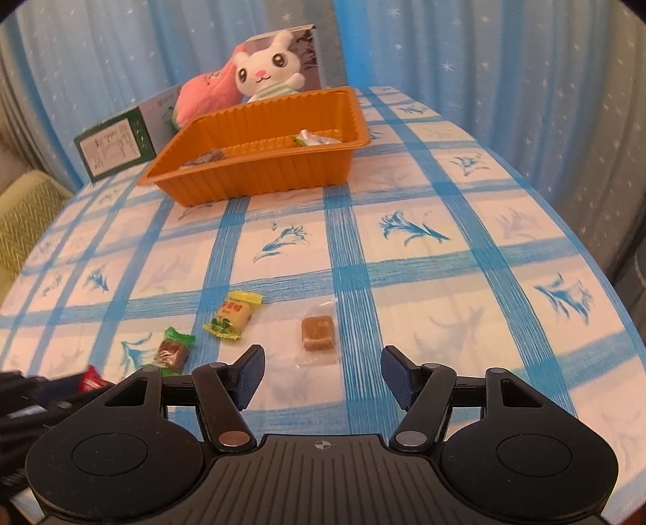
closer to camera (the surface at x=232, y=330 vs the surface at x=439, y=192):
surface at x=232, y=330
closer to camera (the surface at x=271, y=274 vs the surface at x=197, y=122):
surface at x=271, y=274
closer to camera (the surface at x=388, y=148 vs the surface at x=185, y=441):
surface at x=185, y=441
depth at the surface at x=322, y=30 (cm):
55.6
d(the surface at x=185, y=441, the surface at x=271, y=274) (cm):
20.5
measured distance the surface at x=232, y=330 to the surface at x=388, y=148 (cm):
31.5
